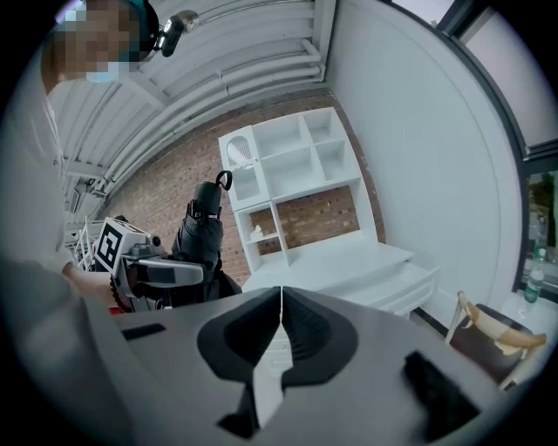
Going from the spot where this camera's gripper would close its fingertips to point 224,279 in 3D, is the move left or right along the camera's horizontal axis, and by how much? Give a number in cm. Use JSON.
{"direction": "left", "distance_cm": 8.9}

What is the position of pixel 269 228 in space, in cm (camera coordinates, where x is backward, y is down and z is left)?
(-126.0, 6.0, 11.1)

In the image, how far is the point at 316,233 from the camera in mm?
1232

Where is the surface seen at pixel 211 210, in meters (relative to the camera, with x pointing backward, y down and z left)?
(-0.184, -0.018, 0.105)

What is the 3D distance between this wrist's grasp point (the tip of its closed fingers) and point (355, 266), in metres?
0.708

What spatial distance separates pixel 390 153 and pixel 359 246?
78.9cm

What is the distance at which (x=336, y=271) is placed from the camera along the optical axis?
0.680 m

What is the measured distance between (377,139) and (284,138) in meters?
0.850

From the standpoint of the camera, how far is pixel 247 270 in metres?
1.309

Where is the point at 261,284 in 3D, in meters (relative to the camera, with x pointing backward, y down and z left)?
(-0.776, 0.389, 0.122)

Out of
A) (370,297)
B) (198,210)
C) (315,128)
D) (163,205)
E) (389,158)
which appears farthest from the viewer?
(163,205)

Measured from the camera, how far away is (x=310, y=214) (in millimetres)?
1230

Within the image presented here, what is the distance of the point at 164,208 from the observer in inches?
54.55

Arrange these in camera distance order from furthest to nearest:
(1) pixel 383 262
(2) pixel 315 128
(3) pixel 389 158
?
(2) pixel 315 128 > (3) pixel 389 158 > (1) pixel 383 262

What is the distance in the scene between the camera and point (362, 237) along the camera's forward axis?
1.067 metres

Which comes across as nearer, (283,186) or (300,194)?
(300,194)

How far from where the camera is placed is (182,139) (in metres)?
1.343

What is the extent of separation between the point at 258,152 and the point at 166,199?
1.418 meters

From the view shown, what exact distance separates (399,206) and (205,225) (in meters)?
1.311

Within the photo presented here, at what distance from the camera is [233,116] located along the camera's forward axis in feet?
4.183

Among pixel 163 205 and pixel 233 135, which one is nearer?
pixel 233 135

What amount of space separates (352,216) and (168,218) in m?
2.137

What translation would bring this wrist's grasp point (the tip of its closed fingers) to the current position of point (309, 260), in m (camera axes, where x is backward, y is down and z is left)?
(-0.850, 0.236, -0.221)

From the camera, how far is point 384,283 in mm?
558

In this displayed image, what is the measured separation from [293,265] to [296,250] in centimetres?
21.9

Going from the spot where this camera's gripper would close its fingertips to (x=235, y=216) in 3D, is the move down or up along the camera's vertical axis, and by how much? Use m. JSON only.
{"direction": "up", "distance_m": 0.099}
